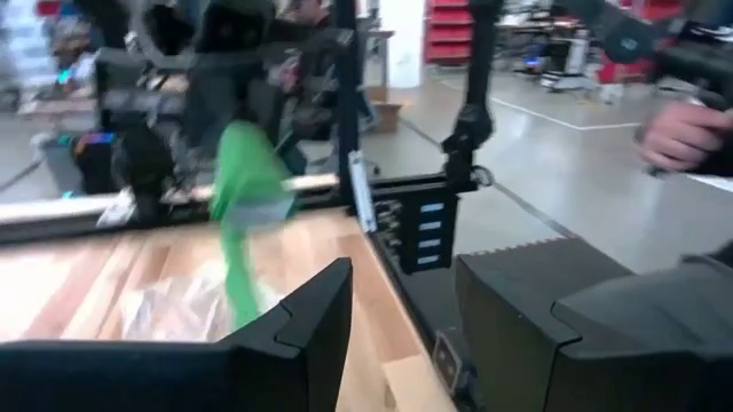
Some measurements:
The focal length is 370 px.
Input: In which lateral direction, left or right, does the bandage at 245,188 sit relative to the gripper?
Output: Left.
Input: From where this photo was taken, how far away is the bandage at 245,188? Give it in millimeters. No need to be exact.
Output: 198 mm.
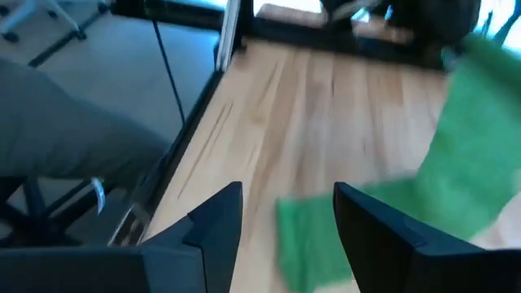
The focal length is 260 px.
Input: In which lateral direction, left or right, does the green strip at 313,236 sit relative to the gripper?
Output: Right.
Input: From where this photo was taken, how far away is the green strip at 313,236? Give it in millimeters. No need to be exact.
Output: 292 mm.
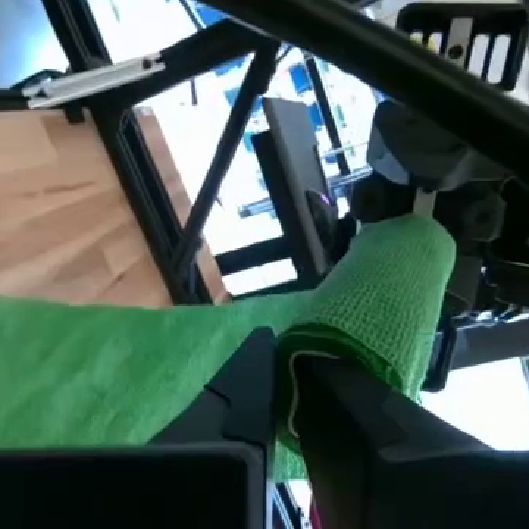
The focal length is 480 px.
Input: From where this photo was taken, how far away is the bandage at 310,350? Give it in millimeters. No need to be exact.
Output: 92 mm.
